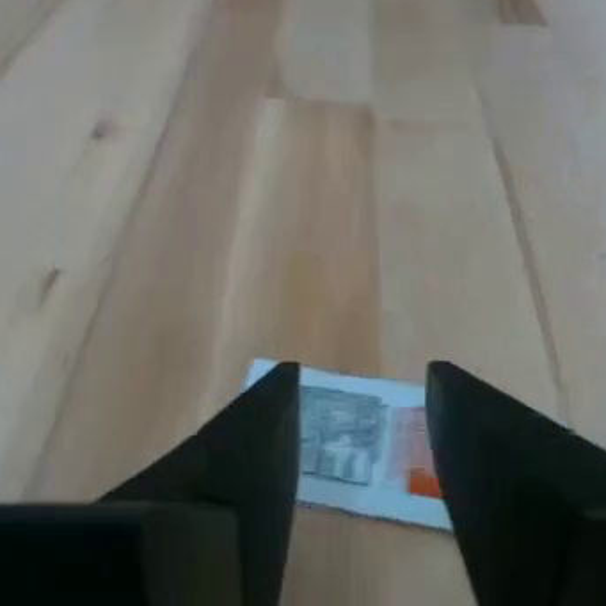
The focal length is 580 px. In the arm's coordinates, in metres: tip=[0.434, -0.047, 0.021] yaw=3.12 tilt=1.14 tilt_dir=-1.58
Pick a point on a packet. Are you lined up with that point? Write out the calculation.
Packet: pixel (354, 445)
Going straight down, the gripper lands at: (363, 463)
Error right in the image ~ -0.001 m
Error up in the image ~ 0.005 m
Image right, in the arm's axes = (cos(yaw), sin(yaw)) = (cos(3.12), sin(3.12)) = (-1.000, 0.022)
Image up, in the arm's axes = (-sin(yaw), cos(yaw)) = (-0.022, -1.000)
Move = error right * image right + error up * image up = -0.001 * (-1.000, 0.022) + 0.005 * (-0.022, -1.000) = (0.001, -0.005) m
New position = tip + move = (0.434, -0.047) + (0.001, -0.005) = (0.435, -0.052) m
Distance to move = sqrt(0.001**2 + (-0.005)**2) = 0.005 m
Lined up (within 0.02 m)? 0.005 < 0.02, so yes
